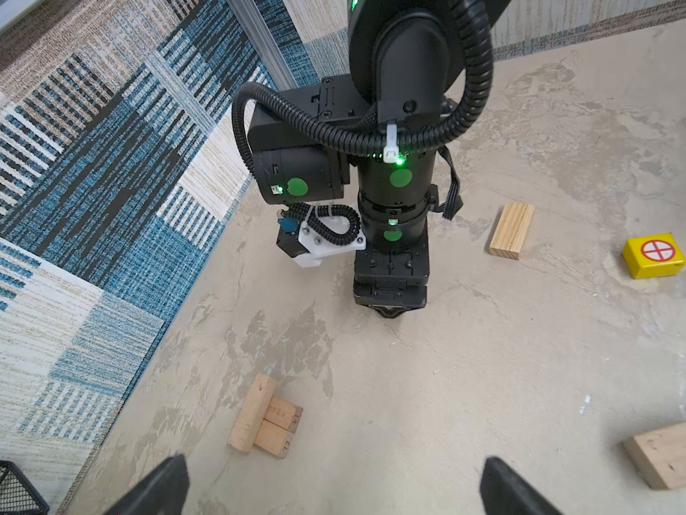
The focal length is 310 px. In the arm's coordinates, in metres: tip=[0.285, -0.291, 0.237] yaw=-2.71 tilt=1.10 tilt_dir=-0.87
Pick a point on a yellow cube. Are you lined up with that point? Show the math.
Yellow cube: pixel (653, 256)
Where the gripper would land if lowered straight down: (453, 463)
Gap right in the image ≈ 0.192 m
Gap up in the image ≈ 0.134 m
Image right, in the arm's axes = (cos(yaw), sin(yaw)) = (cos(-2.71), sin(-2.71)) = (-0.908, -0.418)
Image up, in the arm's axes = (-sin(yaw), cos(yaw)) = (0.418, -0.908)
Move = gap right * image right + gap up * image up = 0.192 * (-0.908, -0.418) + 0.134 * (0.418, -0.908) = (-0.118, -0.202) m
Goal = tip + move = (0.285, -0.291) + (-0.118, -0.202) = (0.167, -0.493) m
Distance to move = sqrt((-0.118)^2 + (-0.202)^2) = 0.234 m
Lined up (within 0.02 m)? 0.234 >= 0.02, so no
